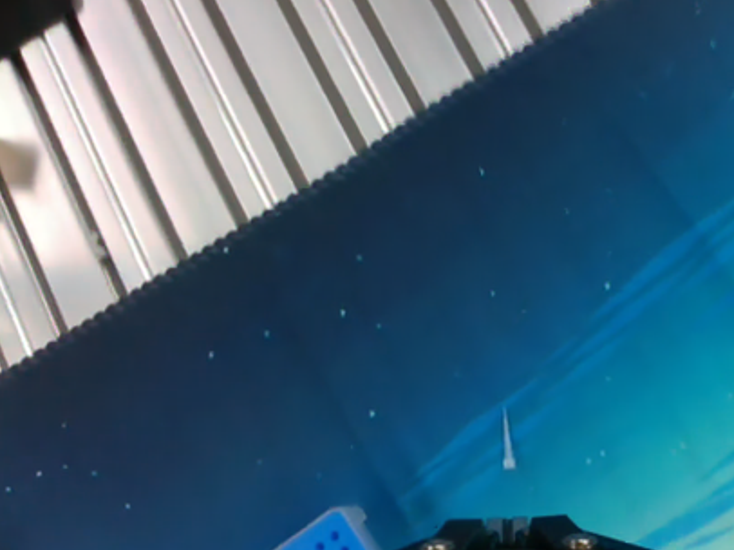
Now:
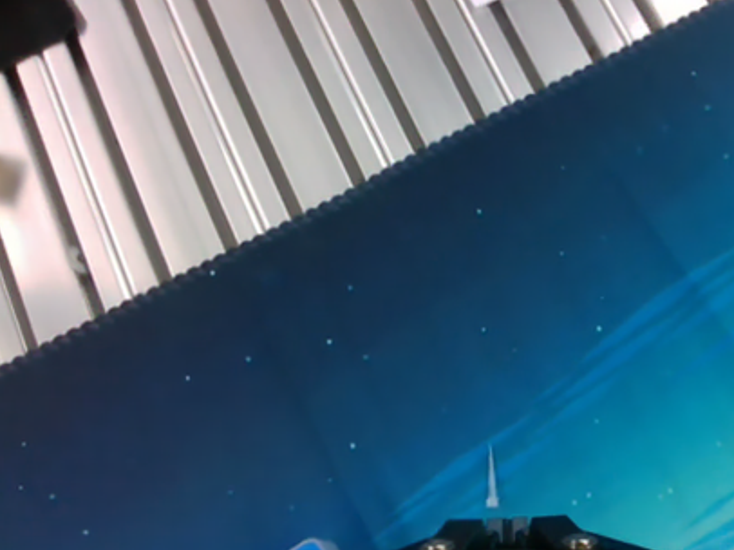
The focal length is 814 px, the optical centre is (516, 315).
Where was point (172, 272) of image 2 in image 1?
[188, 251]
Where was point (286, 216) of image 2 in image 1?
[293, 189]
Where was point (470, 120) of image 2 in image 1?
[469, 77]
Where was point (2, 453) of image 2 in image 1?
[45, 433]
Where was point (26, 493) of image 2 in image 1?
[71, 469]
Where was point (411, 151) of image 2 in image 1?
[411, 113]
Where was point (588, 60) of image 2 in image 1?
[587, 2]
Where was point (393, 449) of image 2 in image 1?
[409, 414]
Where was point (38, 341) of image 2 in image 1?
[68, 325]
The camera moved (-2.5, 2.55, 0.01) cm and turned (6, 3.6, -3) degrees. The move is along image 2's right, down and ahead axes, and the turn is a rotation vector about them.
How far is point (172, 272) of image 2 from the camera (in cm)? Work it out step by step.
Same point in image 1: (188, 251)
Lens distortion: small
Without the rotation = (188, 251) rotated by (-6, -3.6, 3) degrees = (130, 317)
Disparity in y = 317 - 272 = 45 px
Pixels from centre = 317 - 315 = 2 px
Depth = (focal length * move down - pixels from centre * move ahead) / disparity = (814 * 2.55 - 2 * 0.01) / 45 = (2075.7 - 0.02) / 45 = 2075.68 / 45 = 46.1 cm
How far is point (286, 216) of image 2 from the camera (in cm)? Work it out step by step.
Same point in image 1: (293, 189)
Lens distortion: small
Without the rotation = (293, 189) rotated by (-6, -3.6, 3) degrees = (245, 261)
Disparity in y = 261 - 216 = 45 px
Pixels from centre = 261 - 315 = -54 px
Depth = (focal length * move down - pixels from centre * move ahead) / disparity = (814 * 2.55 - (-54) * 0.01) / 45 = (2075.7 - (-0.54)) / 45 = 2076.24 / 45 = 46.1 cm
